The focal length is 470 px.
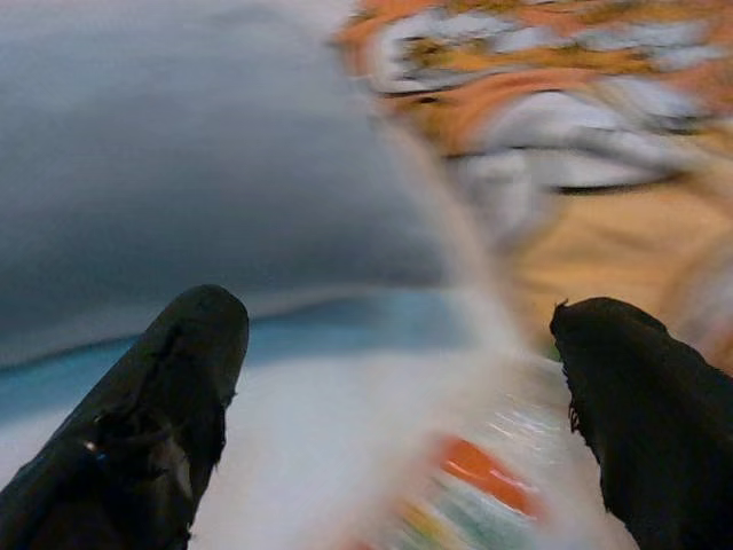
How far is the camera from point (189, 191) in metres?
0.202

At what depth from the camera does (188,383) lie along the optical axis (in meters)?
0.070

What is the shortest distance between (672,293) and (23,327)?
315mm

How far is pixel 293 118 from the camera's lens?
0.221m

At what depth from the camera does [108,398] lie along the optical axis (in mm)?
62

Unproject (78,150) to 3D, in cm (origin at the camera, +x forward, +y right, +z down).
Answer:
(19.5, -12.2, -5.0)

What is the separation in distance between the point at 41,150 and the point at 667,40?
66.8 centimetres

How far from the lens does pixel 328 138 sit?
22.5 cm

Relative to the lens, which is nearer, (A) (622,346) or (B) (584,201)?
(A) (622,346)

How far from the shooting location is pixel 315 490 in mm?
231

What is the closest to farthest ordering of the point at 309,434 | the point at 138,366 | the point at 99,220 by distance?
the point at 138,366, the point at 99,220, the point at 309,434

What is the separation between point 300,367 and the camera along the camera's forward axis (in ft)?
0.902

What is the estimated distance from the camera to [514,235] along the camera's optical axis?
0.965 ft

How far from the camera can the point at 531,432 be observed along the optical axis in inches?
8.47

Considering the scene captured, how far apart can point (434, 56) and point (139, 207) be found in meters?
0.361

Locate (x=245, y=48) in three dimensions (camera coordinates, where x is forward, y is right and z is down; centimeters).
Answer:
(23.6, -6.2, -11.3)

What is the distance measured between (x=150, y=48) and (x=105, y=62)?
21 mm

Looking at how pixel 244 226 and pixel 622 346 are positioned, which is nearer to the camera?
pixel 622 346

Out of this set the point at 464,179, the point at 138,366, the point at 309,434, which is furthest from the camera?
the point at 464,179

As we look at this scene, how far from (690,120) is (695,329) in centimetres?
16.9

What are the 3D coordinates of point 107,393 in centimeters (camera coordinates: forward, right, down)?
(6.3, -3.5, 1.7)

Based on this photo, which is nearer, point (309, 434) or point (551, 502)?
point (551, 502)

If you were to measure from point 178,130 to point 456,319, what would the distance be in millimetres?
189
